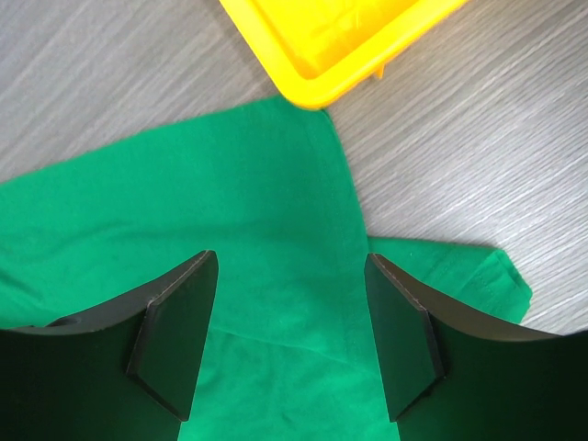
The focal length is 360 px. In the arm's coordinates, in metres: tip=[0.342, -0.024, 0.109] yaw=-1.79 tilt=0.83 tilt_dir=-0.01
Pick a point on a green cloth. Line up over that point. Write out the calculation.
Green cloth: at (248, 183)
Where the gripper would land: (322, 237)
Error right in the picture: about -0.050 m
Error up in the picture: about 0.036 m
Picture right, in the arm's axes = (cos(yaw), sin(yaw)) = (cos(-1.79), sin(-1.79)) = (-0.217, -0.976)
Picture up, in the arm's axes = (-sin(yaw), cos(yaw)) = (0.976, -0.217)
Move = error right * picture right + error up * picture up = -0.050 * (-0.217, -0.976) + 0.036 * (0.976, -0.217) = (0.046, 0.041) m
New position = tip + move = (0.342, -0.024) + (0.046, 0.041) = (0.388, 0.017) m
Length of the move = sqrt(0.046^2 + 0.041^2) = 0.062 m
Already lined up (within 0.02 m)? 0.062 >= 0.02, so no
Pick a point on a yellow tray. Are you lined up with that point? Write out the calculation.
Yellow tray: at (317, 48)
Where the gripper would land: (322, 237)
Error right in the picture: about -0.002 m
Error up in the picture: about 0.121 m
Picture right, in the arm's axes = (cos(yaw), sin(yaw)) = (cos(-1.79), sin(-1.79)) = (-0.217, -0.976)
Picture up, in the arm's axes = (-sin(yaw), cos(yaw)) = (0.976, -0.217)
Move = error right * picture right + error up * picture up = -0.002 * (-0.217, -0.976) + 0.121 * (0.976, -0.217) = (0.119, -0.024) m
New position = tip + move = (0.342, -0.024) + (0.119, -0.024) = (0.461, -0.048) m
Length of the move = sqrt(0.119^2 + (-0.024)^2) = 0.121 m
Lined up (within 0.02 m)? 0.121 >= 0.02, so no
